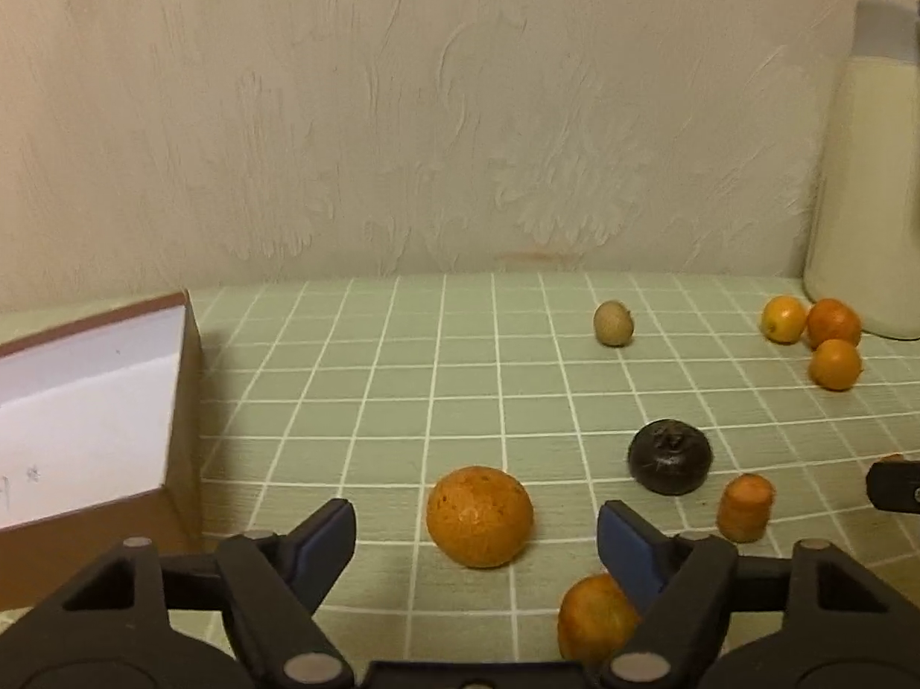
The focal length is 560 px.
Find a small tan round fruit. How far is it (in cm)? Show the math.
Position in the image: (614, 322)
Edges: (613, 300), (613, 347)
Apparent size = 347 - 300 = 47 px
True size ≈ 3.0 cm
Distance = focal length · true size / apparent size = 560 · 3.0 / 47 = 35.7 cm
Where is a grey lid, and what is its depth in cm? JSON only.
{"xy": [886, 33], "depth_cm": 26.2}
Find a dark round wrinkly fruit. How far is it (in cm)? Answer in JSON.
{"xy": [670, 456], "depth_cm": 22.7}
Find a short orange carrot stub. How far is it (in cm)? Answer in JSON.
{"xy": [746, 507], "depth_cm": 19.8}
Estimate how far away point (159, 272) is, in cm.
46.1
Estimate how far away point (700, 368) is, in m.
0.323
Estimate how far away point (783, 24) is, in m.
0.352
